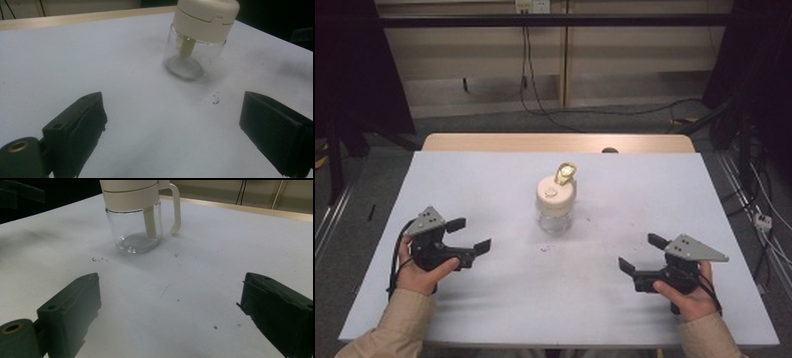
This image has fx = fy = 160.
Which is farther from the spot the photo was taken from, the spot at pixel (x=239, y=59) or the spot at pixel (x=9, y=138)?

spot at pixel (x=239, y=59)

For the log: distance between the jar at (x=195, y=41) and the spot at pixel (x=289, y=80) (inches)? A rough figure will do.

10

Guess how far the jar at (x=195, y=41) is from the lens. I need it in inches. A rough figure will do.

8

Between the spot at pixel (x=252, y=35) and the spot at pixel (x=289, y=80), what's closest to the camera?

spot at pixel (x=289, y=80)

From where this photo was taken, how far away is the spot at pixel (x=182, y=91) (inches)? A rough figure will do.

9

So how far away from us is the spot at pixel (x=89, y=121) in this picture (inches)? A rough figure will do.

3

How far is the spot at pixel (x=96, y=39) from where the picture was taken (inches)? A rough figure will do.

12

